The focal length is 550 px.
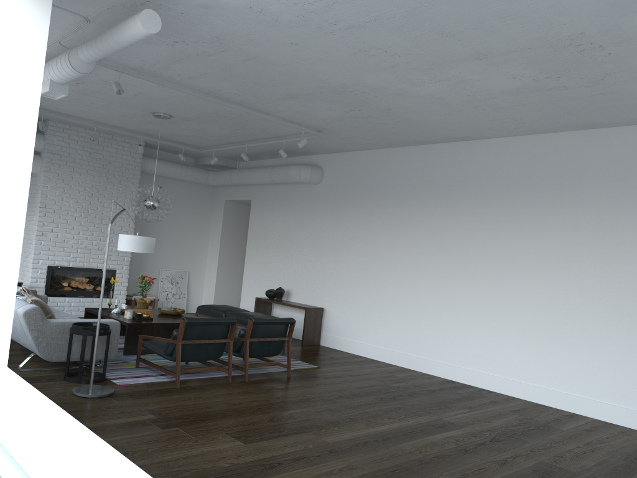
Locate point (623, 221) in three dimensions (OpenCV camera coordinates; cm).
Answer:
(332, -19, 600)

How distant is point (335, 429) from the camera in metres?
4.65

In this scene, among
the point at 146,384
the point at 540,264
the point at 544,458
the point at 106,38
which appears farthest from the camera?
the point at 540,264

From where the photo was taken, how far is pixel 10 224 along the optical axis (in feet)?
10.6

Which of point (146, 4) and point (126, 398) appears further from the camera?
point (126, 398)

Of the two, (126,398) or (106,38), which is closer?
(106,38)

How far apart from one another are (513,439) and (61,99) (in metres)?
6.99

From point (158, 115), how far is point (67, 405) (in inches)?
177

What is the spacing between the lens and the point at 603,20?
3.74m

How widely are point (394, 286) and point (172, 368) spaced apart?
3.45 meters

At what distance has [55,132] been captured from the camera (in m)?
9.06

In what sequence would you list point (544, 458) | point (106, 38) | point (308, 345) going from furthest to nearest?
point (308, 345) → point (544, 458) → point (106, 38)

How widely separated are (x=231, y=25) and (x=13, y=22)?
173cm

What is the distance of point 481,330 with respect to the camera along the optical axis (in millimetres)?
7080

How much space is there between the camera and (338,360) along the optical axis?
7.93m

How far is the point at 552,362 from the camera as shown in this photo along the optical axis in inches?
252

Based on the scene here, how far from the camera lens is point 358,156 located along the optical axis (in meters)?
8.95

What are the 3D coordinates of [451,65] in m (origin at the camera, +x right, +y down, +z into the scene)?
(1.17, -1.52, 4.85)

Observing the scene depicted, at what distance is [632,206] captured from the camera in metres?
5.95

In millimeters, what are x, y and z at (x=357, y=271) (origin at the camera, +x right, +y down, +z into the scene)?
(615, 506, 8722)

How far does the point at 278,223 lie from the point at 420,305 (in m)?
3.49

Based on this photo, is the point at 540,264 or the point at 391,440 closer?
the point at 391,440

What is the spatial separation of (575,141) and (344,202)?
3714 mm
